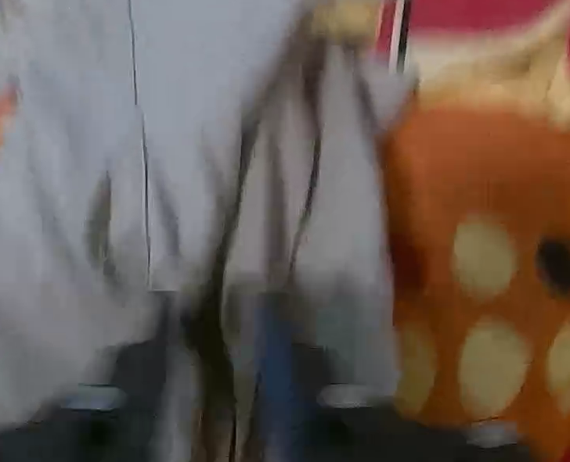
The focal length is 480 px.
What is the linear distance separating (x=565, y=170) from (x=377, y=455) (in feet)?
0.689

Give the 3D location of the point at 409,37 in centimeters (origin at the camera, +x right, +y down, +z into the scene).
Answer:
(8.5, -12.3, 28.9)

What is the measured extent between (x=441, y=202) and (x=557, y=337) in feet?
0.289

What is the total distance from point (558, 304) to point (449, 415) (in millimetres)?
68

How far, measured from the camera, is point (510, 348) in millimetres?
178

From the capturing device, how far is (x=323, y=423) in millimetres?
81

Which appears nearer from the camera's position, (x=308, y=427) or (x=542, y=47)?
(x=308, y=427)

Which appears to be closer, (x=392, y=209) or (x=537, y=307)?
(x=537, y=307)

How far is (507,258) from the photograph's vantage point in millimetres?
203

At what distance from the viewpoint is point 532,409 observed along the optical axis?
16.2cm

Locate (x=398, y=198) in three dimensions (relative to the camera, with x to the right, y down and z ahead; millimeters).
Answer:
(58, -16, 238)

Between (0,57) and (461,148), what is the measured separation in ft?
1.421

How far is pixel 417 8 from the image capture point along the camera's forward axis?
292 millimetres

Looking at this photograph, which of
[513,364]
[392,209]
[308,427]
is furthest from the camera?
[392,209]

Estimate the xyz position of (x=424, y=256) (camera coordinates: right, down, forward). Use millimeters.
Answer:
(64, 13, 214)

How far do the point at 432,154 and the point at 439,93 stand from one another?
0.052 metres

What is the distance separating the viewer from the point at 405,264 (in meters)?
0.214

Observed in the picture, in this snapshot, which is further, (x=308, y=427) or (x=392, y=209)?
(x=392, y=209)

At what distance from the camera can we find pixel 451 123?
26.0 centimetres

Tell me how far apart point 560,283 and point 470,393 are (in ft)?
0.215

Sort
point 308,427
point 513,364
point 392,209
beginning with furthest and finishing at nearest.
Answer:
point 392,209
point 513,364
point 308,427

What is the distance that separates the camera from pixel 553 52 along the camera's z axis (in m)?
0.236

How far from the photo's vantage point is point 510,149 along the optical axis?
239 millimetres
